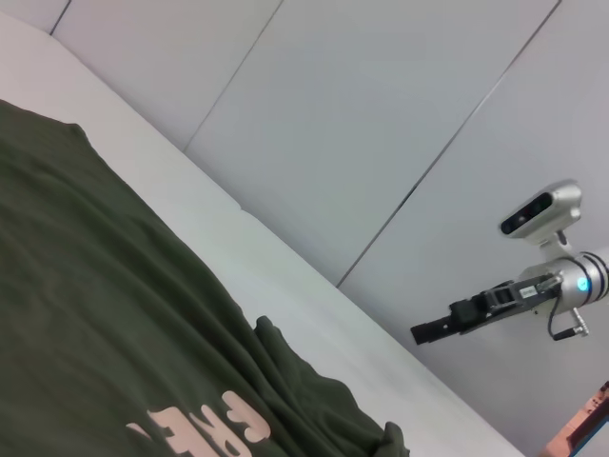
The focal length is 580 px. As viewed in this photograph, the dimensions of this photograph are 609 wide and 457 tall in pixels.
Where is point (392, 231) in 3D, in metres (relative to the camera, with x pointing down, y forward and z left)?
(0.000, 0.908, -0.147)

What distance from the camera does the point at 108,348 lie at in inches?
15.32

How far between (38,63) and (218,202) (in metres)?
0.357

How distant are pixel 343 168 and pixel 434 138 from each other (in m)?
0.150

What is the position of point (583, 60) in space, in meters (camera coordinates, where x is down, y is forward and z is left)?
(-0.238, 0.811, -0.395)

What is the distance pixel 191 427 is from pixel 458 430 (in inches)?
17.23

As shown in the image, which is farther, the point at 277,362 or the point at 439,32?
the point at 439,32

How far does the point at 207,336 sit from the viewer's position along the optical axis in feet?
1.569

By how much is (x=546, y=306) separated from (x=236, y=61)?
640 millimetres

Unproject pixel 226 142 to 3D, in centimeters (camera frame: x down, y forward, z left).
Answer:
(-15.7, 101.4, 12.5)

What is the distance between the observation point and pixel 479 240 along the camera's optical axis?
33.91 inches

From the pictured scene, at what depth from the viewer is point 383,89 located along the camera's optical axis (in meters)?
0.913

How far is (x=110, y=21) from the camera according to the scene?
109.6 cm

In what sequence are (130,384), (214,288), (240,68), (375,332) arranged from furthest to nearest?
(240,68) > (375,332) > (214,288) > (130,384)

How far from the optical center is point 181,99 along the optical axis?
104.6cm

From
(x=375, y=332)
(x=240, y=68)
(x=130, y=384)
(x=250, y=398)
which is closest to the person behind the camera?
(x=130, y=384)

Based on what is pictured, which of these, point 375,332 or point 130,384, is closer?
point 130,384

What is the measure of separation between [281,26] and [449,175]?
14.86 inches

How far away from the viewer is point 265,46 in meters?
0.985

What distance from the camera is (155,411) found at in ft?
1.191

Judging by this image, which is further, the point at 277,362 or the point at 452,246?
the point at 452,246

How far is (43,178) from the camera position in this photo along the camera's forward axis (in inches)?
21.18

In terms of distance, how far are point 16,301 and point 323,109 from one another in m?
0.667
